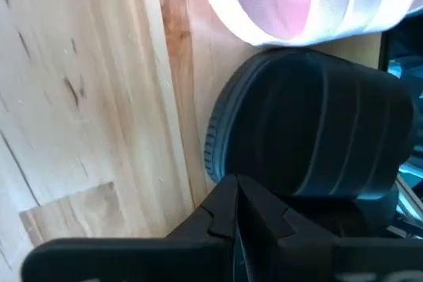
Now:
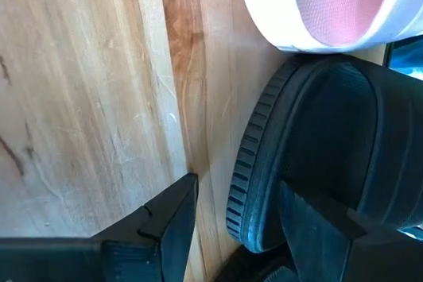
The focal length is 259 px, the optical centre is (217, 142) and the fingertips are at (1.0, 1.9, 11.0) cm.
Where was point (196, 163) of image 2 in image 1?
[185, 117]
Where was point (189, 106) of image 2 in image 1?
[180, 79]
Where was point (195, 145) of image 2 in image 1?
[185, 105]
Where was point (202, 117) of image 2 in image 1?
[190, 87]
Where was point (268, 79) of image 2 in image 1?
[240, 65]
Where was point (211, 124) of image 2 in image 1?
[196, 92]
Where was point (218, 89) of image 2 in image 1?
[202, 70]
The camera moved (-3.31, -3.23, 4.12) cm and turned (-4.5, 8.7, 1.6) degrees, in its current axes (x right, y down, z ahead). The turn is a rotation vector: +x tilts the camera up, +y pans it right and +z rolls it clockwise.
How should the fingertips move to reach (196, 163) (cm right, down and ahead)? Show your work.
Match in image 1: (185, 117)
Lens distortion: small
Corrected for the turn = (185, 117) rotated by (4.5, -8.7, -1.6) degrees = (142, 97)
Disparity in y = 97 - 163 = -66 px
Pixels from centre = 97 - 142 = -45 px
Depth = (focal length * move down - pixels from centre * move ahead) / disparity = (259 * (-3.23) - (-45) * 4.12) / (-66) = (-836.57 - (-185.4)) / (-66) = -651.17 / (-66) = 9.9 cm
Right of the camera = (x - centre x) * depth / focal length = (196 - 217) * 9.9 / 259 = -0.8 cm
Down from the camera = (y - centre y) * depth / focal length = (163 - 142) * 9.9 / 259 = 0.8 cm
Offset = (right, down, depth) - fingertips = (-0.8, 0.8, 9.9) - (1.0, 1.9, 11.0) = (-1.8, -1.1, -1.1) cm
Between the fingers? maybe
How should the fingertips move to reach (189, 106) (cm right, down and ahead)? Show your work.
Match in image 1: (180, 79)
Lens distortion: small
Corrected for the turn = (180, 79) rotated by (4.5, -8.7, -1.6) degrees = (135, 56)
Disparity in x = 135 - 189 = -54 px
Pixels from centre = 135 - 217 = -82 px
Depth = (focal length * move right - pixels from centre * move ahead) / disparity = (259 * (-3.31) - (-82) * 4.12) / (-54) = (-857.29 - (-337.84)) / (-54) = -519.45 / (-54) = 9.6 cm
Right of the camera = (x - centre x) * depth / focal length = (189 - 217) * 9.6 / 259 = -1.0 cm
Down from the camera = (y - centre y) * depth / focal length = (106 - 142) * 9.6 / 259 = -1.3 cm
Offset = (right, down, depth) - fingertips = (-1.0, -1.3, 9.6) - (1.0, 1.9, 11.0) = (-2.0, -3.2, -1.4) cm
Between the fingers? no
